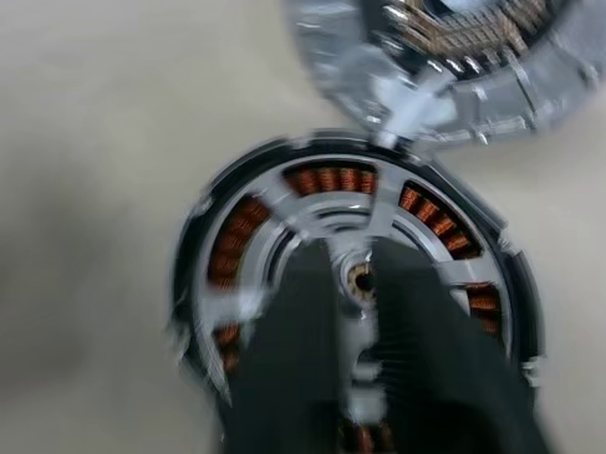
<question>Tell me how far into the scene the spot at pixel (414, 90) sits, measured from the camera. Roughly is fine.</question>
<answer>About 13 centimetres.</answer>
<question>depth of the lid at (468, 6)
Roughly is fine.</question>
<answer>About 12 centimetres.</answer>
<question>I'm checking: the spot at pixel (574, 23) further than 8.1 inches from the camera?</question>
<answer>No.</answer>
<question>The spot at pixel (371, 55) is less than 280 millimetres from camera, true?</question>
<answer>Yes.</answer>
